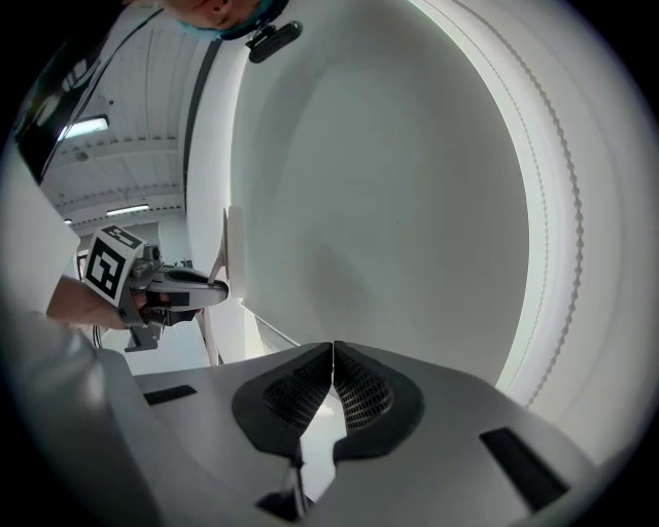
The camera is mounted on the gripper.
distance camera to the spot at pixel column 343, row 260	213 millimeters
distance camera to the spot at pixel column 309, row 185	229 millimeters
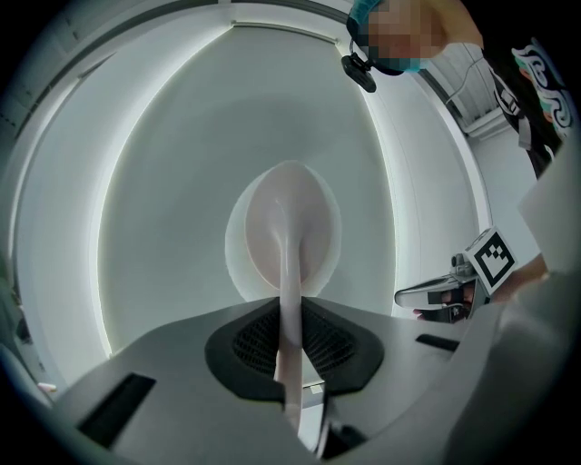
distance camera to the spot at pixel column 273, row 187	110 millimeters
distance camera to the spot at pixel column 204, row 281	213 millimeters
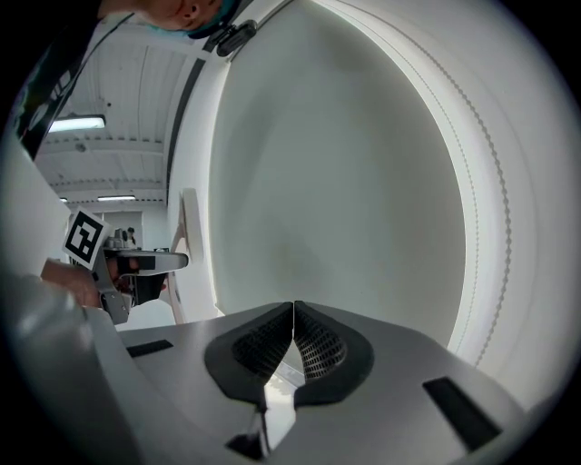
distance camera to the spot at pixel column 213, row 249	555 millimeters
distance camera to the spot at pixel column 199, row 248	192 millimeters
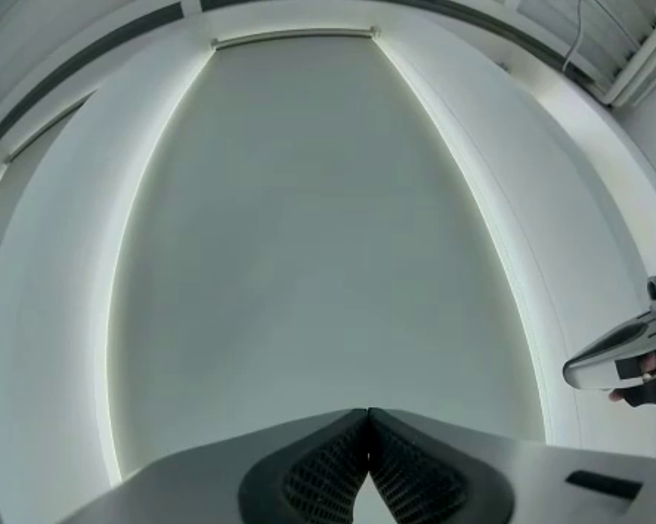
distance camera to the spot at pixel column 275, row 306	338 millimeters
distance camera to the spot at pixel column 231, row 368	301 millimeters
